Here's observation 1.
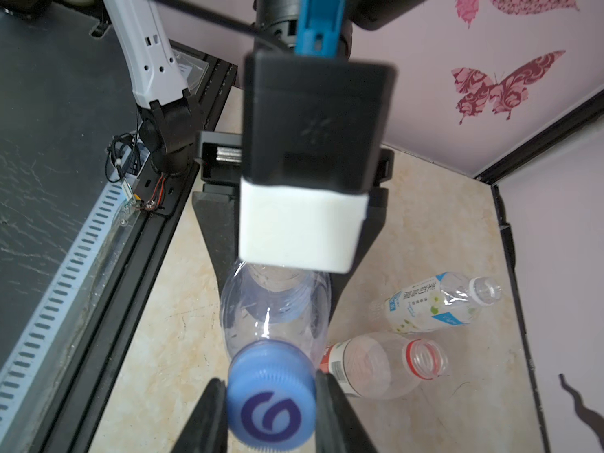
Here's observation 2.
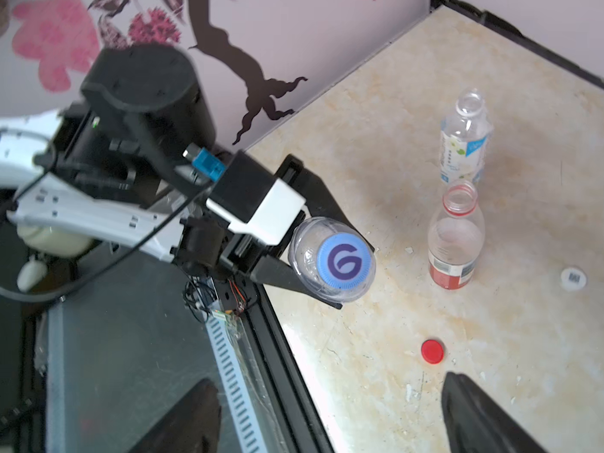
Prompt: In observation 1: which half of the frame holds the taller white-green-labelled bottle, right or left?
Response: Right

